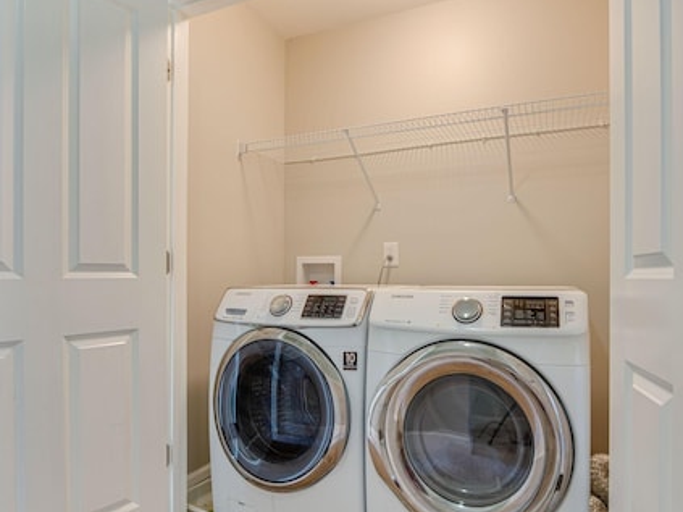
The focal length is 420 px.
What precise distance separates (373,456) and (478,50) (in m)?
1.89

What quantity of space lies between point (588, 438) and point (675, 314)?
609mm

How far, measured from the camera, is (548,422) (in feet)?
3.52

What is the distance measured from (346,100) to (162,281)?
142cm

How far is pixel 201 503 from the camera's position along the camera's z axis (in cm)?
181

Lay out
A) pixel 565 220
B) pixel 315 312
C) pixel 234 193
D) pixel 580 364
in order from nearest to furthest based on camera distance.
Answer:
1. pixel 580 364
2. pixel 315 312
3. pixel 565 220
4. pixel 234 193

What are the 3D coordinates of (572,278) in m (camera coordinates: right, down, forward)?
(1.03, 0.10, 1.80)

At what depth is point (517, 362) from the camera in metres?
1.12

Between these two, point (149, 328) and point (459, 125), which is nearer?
point (149, 328)

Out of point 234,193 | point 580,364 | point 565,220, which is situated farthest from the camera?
point 234,193

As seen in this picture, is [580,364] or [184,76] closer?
[580,364]

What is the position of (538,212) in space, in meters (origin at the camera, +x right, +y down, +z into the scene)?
(0.91, -0.20, 1.89)

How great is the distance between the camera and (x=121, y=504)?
1404mm

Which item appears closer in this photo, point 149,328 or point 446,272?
point 149,328

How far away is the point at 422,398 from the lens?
127 cm

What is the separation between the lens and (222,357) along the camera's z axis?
1.60 metres

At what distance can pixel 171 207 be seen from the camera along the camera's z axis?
65.1 inches

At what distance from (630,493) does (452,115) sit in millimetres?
1625

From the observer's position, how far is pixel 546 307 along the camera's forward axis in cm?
114

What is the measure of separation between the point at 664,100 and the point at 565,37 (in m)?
1.48

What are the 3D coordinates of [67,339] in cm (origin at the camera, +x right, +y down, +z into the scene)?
(-80, 25, 131)

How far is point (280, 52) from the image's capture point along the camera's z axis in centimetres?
255

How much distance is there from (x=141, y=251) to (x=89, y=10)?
0.74 m
